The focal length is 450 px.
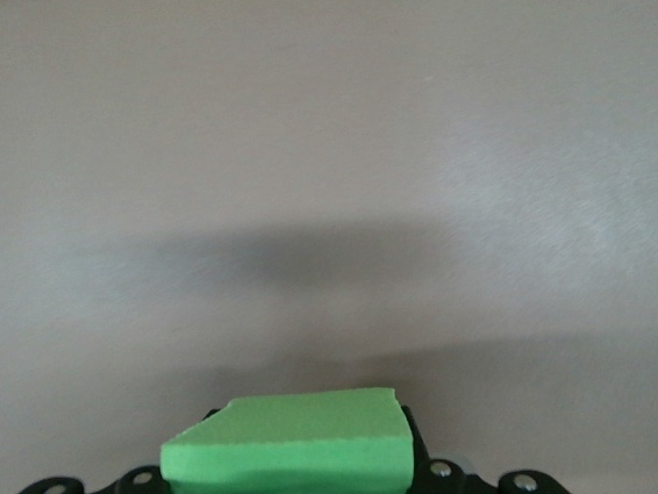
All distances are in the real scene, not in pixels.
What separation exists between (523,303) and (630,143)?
0.081 meters

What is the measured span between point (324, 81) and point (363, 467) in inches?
6.75

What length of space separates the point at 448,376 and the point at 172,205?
6.22 inches

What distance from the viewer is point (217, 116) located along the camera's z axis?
22.5 centimetres

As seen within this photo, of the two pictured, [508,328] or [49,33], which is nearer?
[508,328]

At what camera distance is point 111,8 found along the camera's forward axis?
237 mm

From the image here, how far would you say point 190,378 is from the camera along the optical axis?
0.749ft

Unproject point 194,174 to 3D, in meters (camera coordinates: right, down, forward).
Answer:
(-0.067, -0.036, 0.227)

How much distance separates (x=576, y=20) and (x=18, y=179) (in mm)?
288

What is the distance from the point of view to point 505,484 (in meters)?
0.102

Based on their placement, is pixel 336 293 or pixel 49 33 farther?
pixel 49 33

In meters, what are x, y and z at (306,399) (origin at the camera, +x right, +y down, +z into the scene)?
(-0.007, 0.050, 0.147)

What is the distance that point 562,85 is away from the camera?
0.192 meters

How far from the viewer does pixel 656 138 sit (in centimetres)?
18.5

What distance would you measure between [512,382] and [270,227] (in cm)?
13.3

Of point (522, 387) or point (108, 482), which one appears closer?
point (522, 387)

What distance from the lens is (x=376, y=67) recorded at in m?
0.209

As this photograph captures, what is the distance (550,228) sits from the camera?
0.635 ft

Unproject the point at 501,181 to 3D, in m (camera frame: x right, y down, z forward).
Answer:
(0.076, -0.029, 0.198)

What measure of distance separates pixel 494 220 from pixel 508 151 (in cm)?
3.1

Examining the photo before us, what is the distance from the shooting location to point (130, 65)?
23.5 cm
